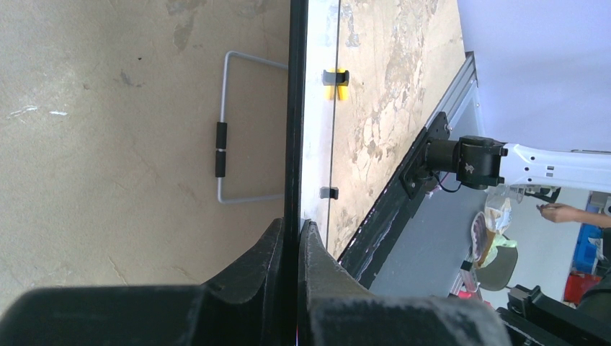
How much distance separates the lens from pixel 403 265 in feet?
2.103

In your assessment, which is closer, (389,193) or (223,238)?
(223,238)

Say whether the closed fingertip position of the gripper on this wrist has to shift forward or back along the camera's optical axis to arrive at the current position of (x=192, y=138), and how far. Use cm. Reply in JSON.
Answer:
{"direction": "forward", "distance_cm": 14.5}

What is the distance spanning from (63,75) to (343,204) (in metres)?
0.362

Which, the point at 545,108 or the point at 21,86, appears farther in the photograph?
the point at 545,108

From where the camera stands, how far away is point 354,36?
43.2 cm

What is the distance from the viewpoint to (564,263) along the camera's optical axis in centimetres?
244.2

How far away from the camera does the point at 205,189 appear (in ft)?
1.020

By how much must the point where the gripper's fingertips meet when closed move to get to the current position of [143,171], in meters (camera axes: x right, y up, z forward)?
(-0.137, 0.028, 0.119)

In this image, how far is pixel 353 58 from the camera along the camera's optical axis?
0.438 m

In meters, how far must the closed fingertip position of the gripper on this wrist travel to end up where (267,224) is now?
0.233

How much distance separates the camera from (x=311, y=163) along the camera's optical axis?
5.05 inches

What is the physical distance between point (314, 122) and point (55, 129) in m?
0.208

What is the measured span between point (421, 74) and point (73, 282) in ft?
1.953

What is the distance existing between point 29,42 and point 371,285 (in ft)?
1.787

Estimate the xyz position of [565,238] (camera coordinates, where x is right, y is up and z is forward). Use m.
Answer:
(2.003, -0.496, 2.404)

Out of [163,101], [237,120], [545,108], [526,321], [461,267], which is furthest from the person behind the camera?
[461,267]

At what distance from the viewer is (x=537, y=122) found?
759 mm

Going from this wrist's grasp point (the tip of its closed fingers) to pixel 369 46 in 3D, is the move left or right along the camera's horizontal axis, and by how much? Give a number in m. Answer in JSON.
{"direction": "right", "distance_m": 0.097}

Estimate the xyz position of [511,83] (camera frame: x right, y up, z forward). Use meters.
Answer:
(0.478, 0.220, 0.729)

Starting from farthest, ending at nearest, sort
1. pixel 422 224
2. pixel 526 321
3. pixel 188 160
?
pixel 422 224 → pixel 188 160 → pixel 526 321

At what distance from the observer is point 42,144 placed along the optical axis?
217 mm

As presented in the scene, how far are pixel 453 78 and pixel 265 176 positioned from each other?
1.775 feet

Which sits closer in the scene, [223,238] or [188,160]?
[188,160]

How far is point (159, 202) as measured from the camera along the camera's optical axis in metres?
0.281

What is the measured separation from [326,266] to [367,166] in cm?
42.6

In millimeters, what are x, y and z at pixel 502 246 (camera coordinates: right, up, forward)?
(911, -334, 1455)
